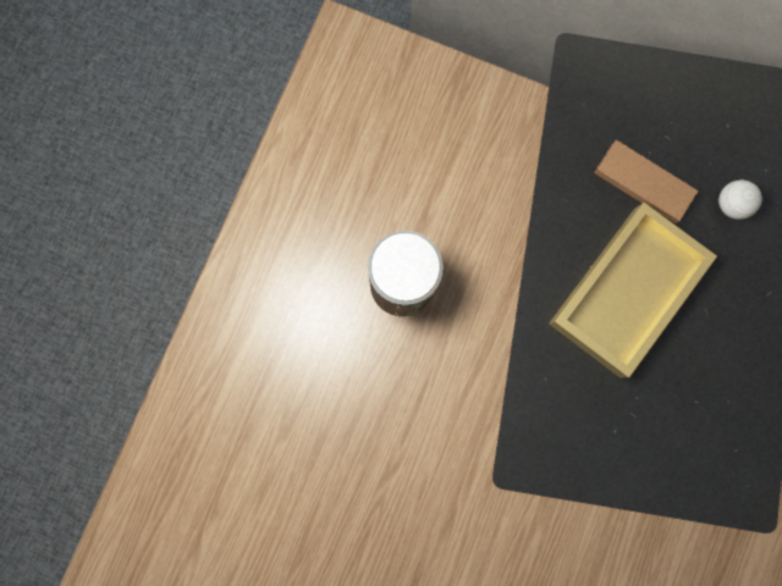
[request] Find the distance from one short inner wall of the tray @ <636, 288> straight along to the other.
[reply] Approx. 0.137 meters
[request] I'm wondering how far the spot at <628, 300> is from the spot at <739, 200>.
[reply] Approx. 0.148 meters
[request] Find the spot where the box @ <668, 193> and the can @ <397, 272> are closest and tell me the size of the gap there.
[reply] Approx. 0.203 meters
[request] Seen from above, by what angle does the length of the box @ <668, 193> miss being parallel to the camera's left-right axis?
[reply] Approx. 33 degrees
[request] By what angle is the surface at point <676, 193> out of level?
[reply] Approx. 0 degrees
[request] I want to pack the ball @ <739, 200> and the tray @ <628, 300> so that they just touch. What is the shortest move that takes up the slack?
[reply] Approx. 0.047 meters
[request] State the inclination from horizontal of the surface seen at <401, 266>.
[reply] Approx. 0 degrees
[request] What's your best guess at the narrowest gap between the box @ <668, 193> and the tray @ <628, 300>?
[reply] Approx. 0.010 meters
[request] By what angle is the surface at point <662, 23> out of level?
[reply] Approx. 90 degrees
